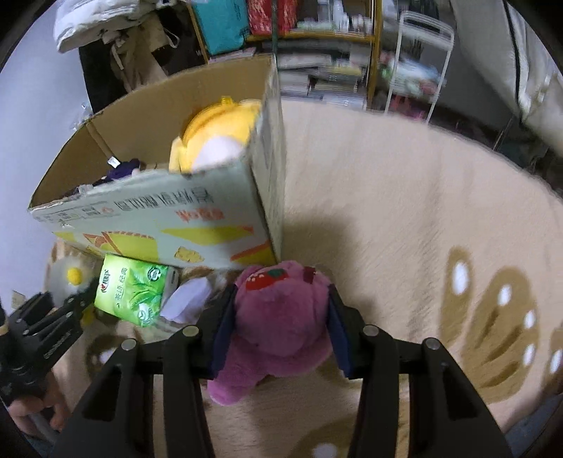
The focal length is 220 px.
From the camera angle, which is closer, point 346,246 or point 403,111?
point 346,246

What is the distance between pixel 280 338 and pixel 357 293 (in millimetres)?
88

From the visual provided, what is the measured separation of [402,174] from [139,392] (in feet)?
0.866

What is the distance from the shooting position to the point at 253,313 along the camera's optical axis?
9.4cm

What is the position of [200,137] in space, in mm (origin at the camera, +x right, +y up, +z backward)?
(-56, 67, -133)

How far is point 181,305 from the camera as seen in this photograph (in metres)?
0.128

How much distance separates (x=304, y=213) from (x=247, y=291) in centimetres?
11.1

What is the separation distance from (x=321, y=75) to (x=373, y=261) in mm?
866

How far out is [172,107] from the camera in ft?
0.566

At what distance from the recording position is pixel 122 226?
0.345 feet

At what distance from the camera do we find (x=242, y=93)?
6.51 inches

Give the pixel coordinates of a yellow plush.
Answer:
[215, 134]

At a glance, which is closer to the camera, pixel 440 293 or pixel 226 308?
pixel 226 308

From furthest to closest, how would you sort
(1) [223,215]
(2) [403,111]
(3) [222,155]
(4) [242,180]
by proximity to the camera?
(2) [403,111], (3) [222,155], (1) [223,215], (4) [242,180]

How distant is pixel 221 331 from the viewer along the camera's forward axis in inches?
3.12

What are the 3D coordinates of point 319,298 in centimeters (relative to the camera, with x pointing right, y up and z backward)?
(1.8, -3.1, -9.9)

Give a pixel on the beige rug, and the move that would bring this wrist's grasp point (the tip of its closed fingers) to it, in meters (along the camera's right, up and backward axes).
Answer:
(387, 211), offset (0.098, 0.057, -0.054)

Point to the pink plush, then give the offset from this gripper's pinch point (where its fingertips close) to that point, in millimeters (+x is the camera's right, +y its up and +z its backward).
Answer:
(282, 324), offset (0, -4, 37)

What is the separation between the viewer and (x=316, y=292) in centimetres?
10.0

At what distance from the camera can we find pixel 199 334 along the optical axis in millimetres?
72
